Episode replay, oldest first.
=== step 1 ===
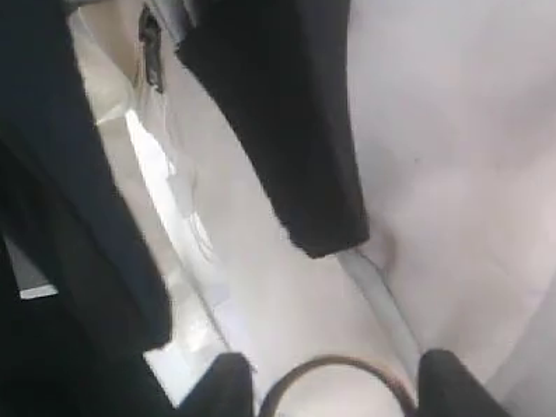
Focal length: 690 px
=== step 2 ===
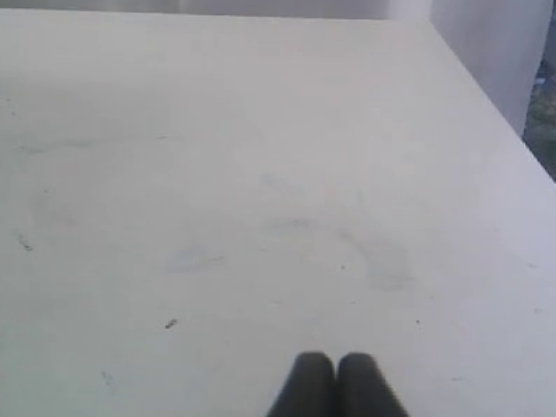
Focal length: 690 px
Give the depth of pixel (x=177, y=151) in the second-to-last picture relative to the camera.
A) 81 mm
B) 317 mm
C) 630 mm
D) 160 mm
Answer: B
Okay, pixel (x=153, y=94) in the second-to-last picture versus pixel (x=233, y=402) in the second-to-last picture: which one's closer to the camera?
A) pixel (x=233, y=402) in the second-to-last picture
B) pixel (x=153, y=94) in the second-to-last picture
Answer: A
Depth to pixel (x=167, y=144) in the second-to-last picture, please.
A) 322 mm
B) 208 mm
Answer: A
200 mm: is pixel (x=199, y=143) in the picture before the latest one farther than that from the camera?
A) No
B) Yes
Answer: B
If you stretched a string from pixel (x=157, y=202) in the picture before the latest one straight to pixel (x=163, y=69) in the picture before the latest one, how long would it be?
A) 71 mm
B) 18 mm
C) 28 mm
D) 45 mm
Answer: A
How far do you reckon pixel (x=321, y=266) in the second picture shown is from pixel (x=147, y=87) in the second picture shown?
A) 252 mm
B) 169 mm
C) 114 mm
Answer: A
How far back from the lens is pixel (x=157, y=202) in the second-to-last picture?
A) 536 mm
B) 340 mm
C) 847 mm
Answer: B
